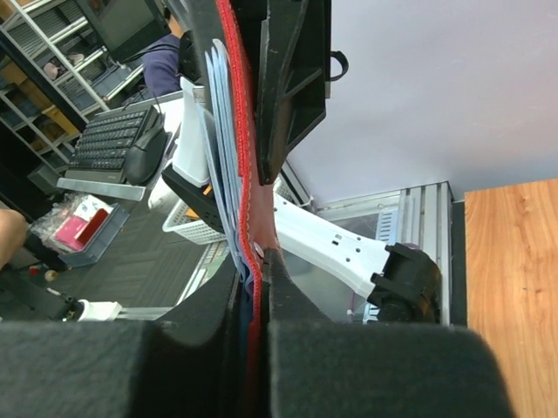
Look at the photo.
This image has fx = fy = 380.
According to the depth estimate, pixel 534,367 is 44.2 cm from the camera.
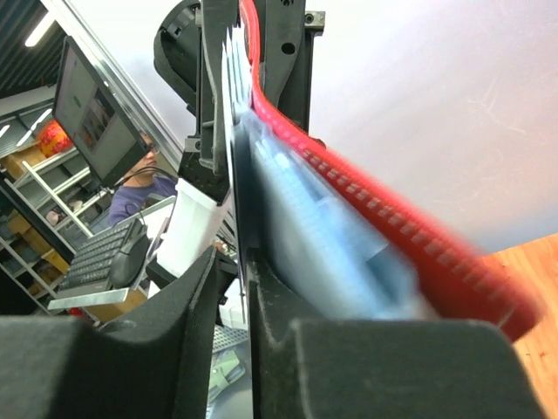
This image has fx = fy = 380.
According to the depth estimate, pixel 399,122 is 63.2 cm from the camera.
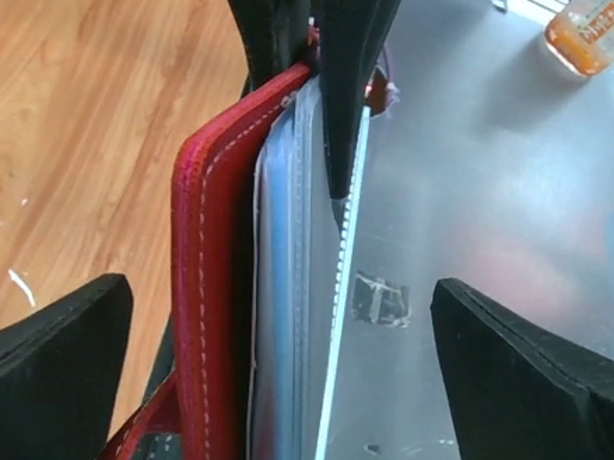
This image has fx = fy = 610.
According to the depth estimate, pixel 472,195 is 65.7 cm from the camera.
